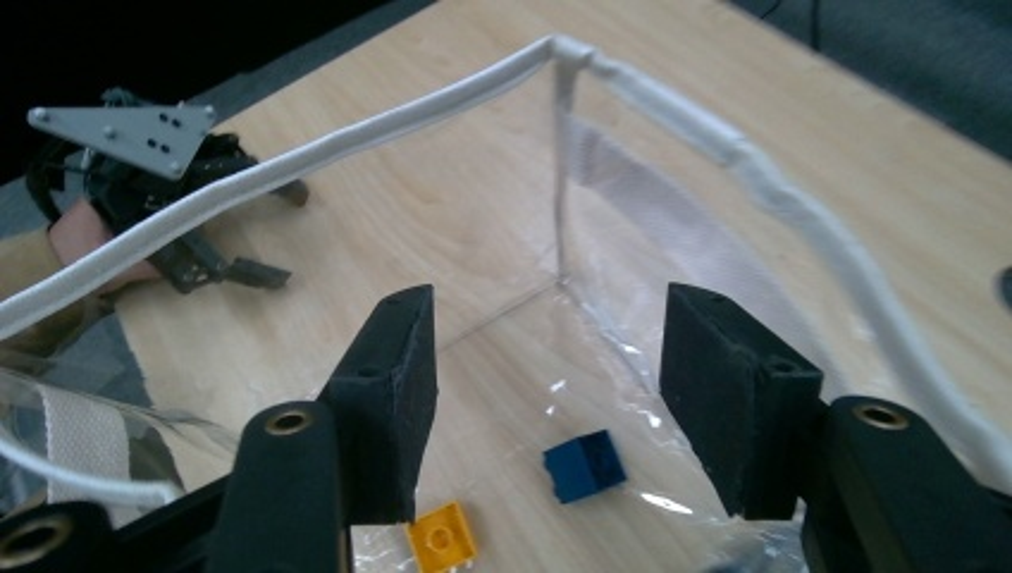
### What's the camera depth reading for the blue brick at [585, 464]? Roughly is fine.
0.29 m

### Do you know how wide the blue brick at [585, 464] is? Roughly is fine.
0.04 m

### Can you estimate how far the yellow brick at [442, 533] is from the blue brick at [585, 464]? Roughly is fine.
0.09 m

